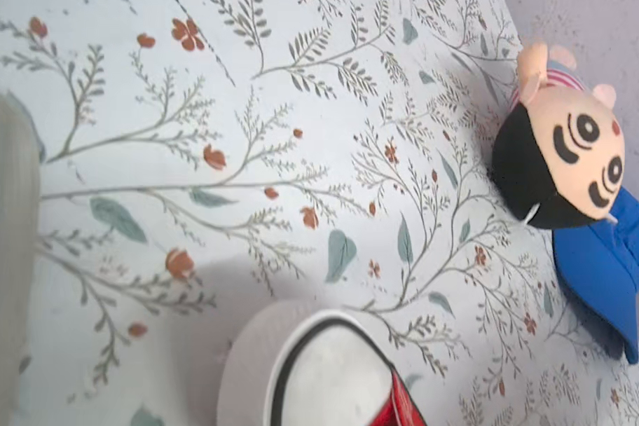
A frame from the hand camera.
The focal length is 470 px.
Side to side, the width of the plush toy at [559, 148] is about 103 millimeters.
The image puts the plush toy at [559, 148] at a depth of 377 millimeters.
